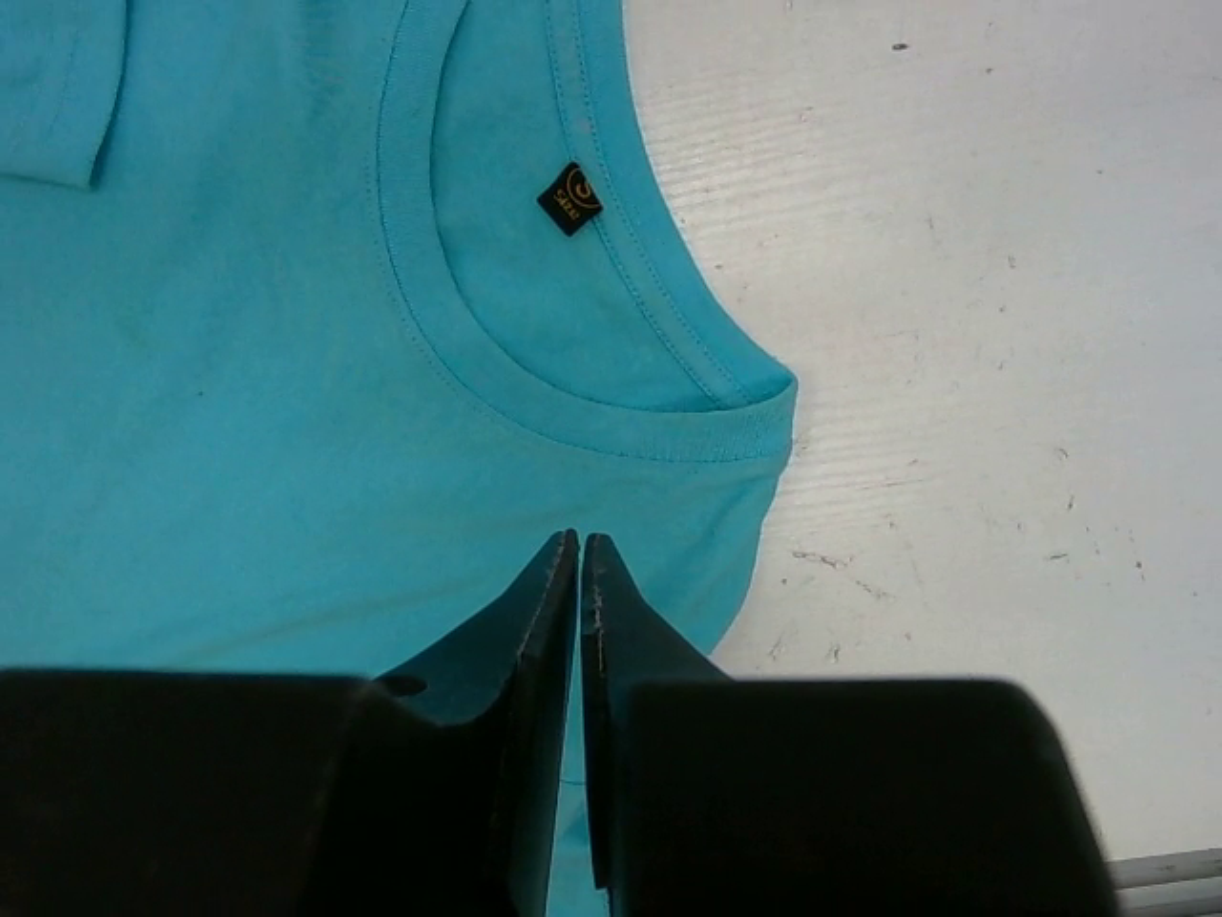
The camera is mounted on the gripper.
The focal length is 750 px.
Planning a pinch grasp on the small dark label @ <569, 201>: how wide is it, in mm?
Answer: 16 mm
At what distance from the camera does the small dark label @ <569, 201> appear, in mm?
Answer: 227 mm
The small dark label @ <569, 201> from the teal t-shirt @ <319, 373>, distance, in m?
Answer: 0.098 m
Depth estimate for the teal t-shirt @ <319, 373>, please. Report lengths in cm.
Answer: 24.3 cm
